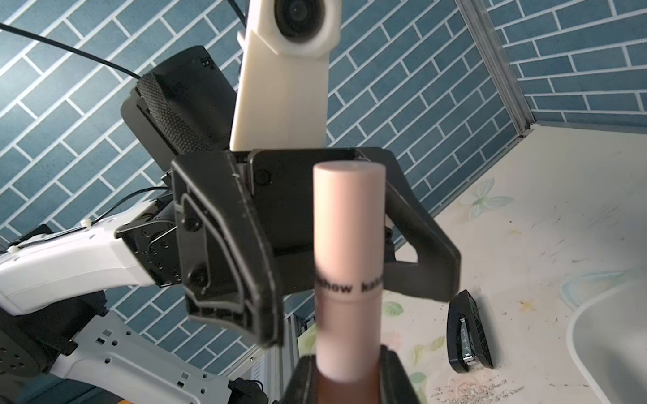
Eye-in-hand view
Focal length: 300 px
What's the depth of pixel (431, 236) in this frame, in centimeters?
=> 13.1 cm.
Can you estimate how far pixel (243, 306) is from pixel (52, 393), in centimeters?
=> 89.8 cm.
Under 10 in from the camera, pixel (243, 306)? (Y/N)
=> Y.
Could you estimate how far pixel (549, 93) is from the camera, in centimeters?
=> 60.7 cm.
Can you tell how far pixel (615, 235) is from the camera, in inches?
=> 15.3 in.
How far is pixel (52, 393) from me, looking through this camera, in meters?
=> 0.708 m.
